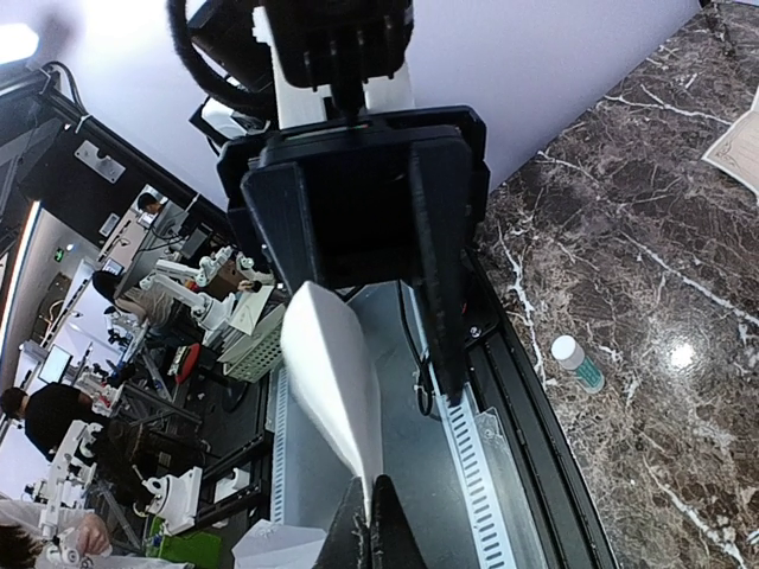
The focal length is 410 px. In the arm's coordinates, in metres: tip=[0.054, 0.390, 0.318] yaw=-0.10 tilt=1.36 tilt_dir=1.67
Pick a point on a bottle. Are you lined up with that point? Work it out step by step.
Bottle: at (567, 352)
Going straight down, the gripper lands at: (624, 548)
Error right in the image ≈ 0.018 m, after correcting for the viewing angle (in raw pixels, the point is left of the landing spot)
Error up in the image ≈ 0.159 m
Image right, in the arm's axes = (cos(yaw), sin(yaw)) = (cos(-0.10), sin(-0.10)) = (0.995, -0.100)
Image up, in the arm's axes = (-sin(yaw), cos(yaw)) = (0.100, 0.995)
Move = error right × image right + error up × image up = 0.018 × (0.995, -0.100) + 0.159 × (0.100, 0.995) = (0.034, 0.156) m
Goal = tip + move = (0.054, 0.390) + (0.034, 0.156) = (0.088, 0.546) m
Length of the move = √(0.034² + 0.156²) = 0.160 m
Lined up (within 0.02 m)? 0.160 ≥ 0.02, so no
